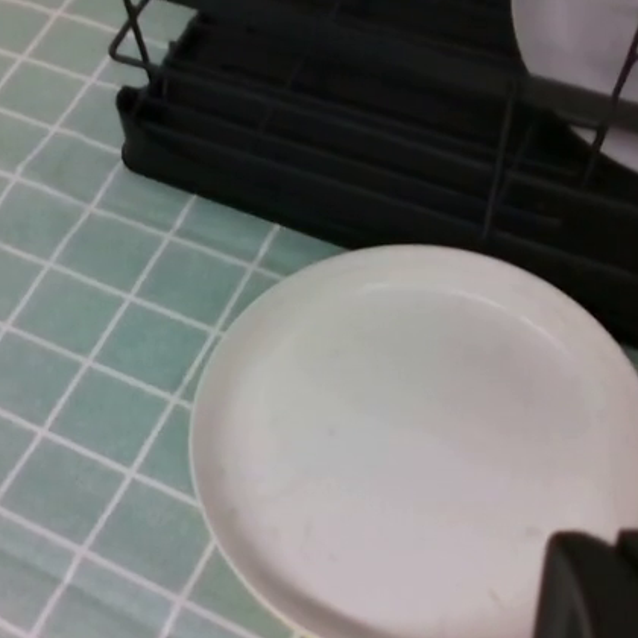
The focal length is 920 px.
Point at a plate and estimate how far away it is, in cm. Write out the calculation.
Position in the image: (413, 410)
Edges: (265, 603), (567, 298)
Apparent span = √((567 - 265)² + (603 - 298)²) = 429 px
Real span ≈ 19.6 cm
Distance = focal length × real span / apparent span = 920 × 19.6 / 429 = 42.0 cm
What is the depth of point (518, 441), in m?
0.412
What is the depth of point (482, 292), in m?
0.440
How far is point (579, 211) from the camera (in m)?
0.458
